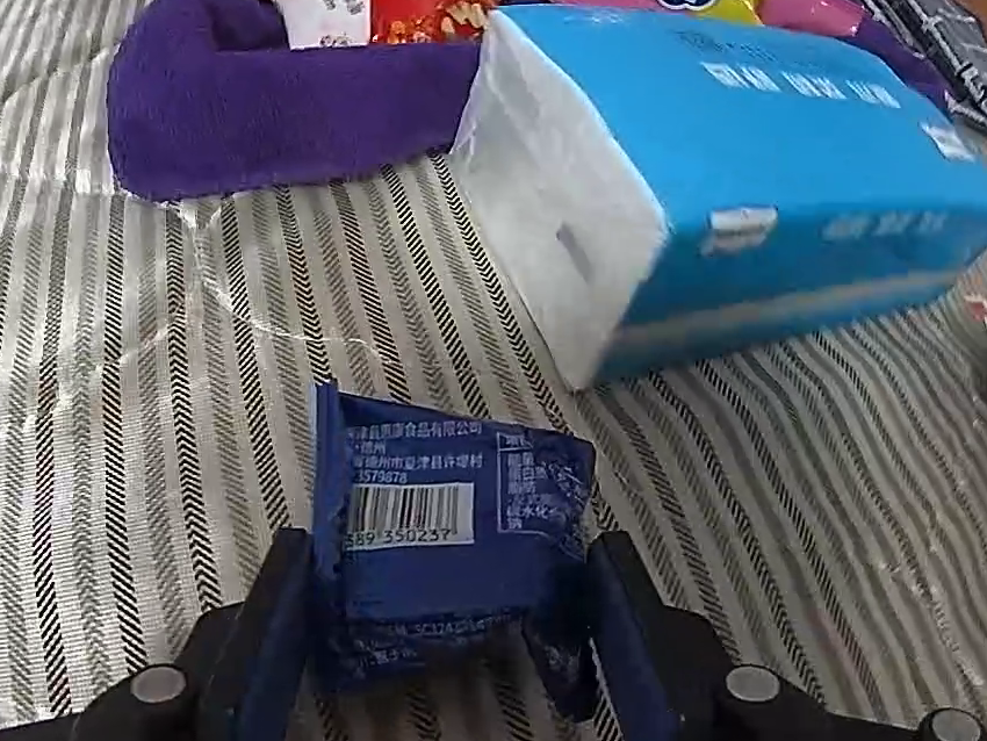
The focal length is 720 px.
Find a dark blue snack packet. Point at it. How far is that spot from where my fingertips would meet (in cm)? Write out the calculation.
Where the fingertips would meet: pixel (448, 553), depth ≈ 13.1 cm
Dark blue snack packet: pixel (446, 522), depth ≈ 11.2 cm
Forward = object depth - fingertip depth = 11.2 - 13.1 = -1.9 cm
Right of the fingertips ≈ 0.0 cm
Down from the fingertips ≈ -1.0 cm
Distance = √(forward² + right² + down²) = √((-1.9)² + 0.0² + (-1.0)²) = 2.1 cm
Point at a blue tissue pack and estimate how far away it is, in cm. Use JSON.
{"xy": [678, 186], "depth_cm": 12.6}
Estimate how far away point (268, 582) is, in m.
0.098
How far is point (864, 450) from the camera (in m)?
0.169
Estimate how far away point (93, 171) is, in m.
0.186
